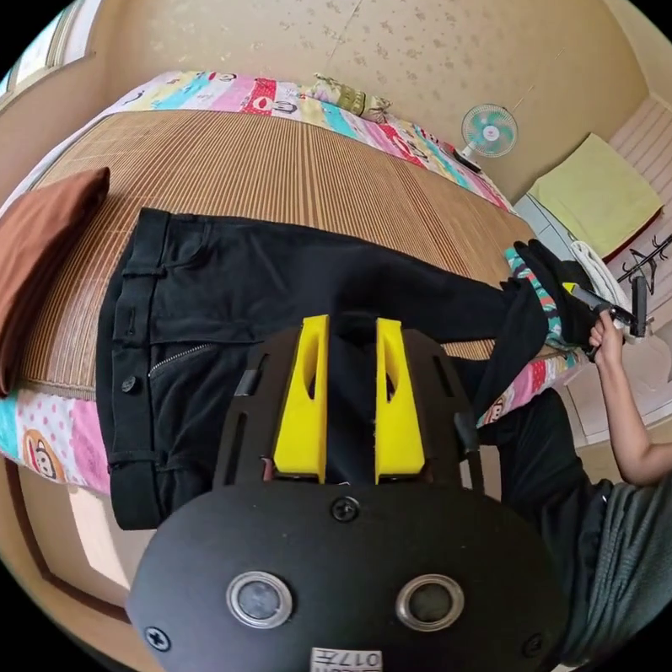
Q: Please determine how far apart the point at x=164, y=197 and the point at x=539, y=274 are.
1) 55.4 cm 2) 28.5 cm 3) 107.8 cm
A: 3)
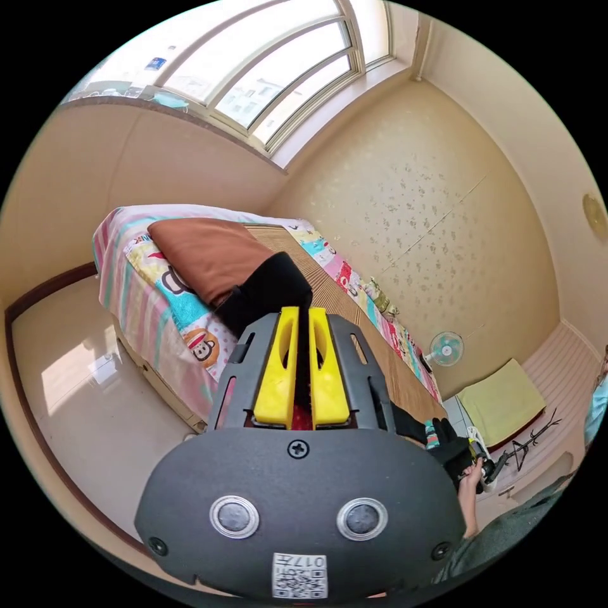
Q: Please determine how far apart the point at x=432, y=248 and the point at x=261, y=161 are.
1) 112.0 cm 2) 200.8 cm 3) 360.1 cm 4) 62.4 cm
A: 2)
